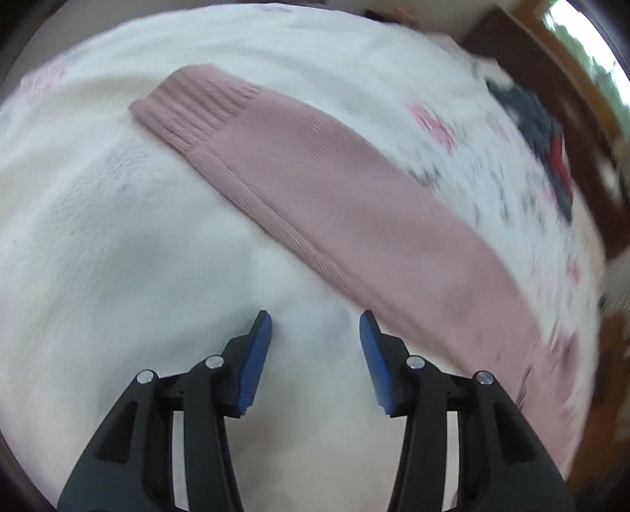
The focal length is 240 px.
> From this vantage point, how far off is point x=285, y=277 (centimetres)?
Roughly 14.1 centimetres.
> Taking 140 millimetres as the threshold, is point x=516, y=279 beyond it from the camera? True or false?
True.
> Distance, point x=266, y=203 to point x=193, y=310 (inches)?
Roughly 3.1 inches.
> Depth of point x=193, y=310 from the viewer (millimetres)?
Roughly 116 millimetres.
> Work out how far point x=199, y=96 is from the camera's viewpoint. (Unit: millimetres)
Roughly 151 millimetres.
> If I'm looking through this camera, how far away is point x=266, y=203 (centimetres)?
Roughly 14.7 centimetres.
